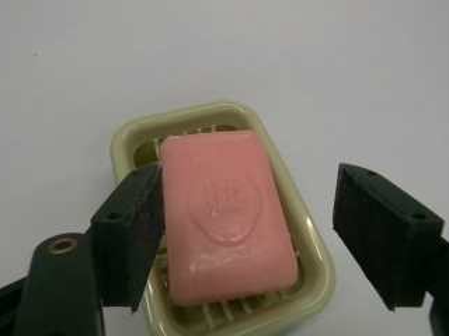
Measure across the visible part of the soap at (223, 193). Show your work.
Physical span ≈ 7.4 cm
Edge pixels: (217, 132), (235, 296)
Span in pixels = √((235 - 217)² + (296 - 132)²) = 165 px
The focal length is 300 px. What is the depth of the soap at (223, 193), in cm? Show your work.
Distance = focal length × physical span / span in pixels = 300 × 7.4 / 165 = 13.5 cm
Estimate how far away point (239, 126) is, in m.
0.179
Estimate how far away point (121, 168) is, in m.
0.151
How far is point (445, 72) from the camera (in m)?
0.254
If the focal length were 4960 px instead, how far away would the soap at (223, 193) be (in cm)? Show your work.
Distance = focal length × physical span / span in pixels = 4960 × 7.4 / 165 = 222.4 cm
